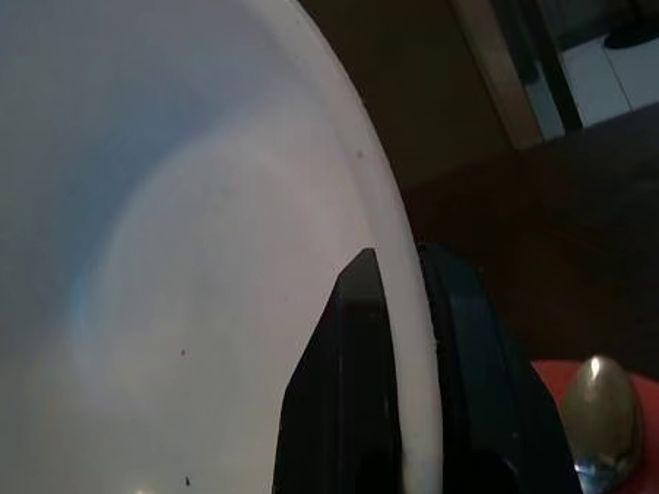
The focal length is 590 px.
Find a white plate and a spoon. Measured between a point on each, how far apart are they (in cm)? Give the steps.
White plate: pixel (135, 180), depth ≈ 14.4 cm
Spoon: pixel (599, 408), depth ≈ 26.0 cm
Gap in the image plane ≈ 19.5 cm
Depth gap = 26.0 - 14.4 = 11.6 cm
Straight-line distance = √(gap in the image plane² + depth gap²) = √(19.5² + 11.6²) = 22.7 cm
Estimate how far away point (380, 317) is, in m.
0.071
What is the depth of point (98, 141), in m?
0.140
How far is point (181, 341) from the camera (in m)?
0.139
